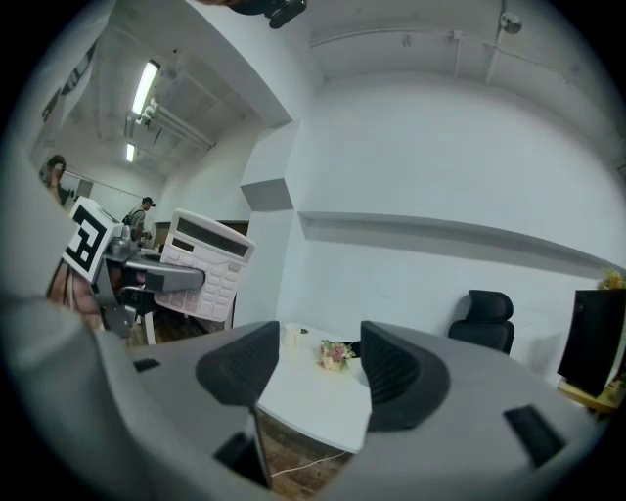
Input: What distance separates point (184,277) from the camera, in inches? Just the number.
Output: 5.8
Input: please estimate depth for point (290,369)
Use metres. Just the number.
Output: 0.474
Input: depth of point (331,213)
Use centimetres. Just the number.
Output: 89.4
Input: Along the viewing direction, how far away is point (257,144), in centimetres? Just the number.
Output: 102.9
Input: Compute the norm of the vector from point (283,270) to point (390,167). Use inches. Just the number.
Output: 35.3
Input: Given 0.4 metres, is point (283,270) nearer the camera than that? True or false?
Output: false
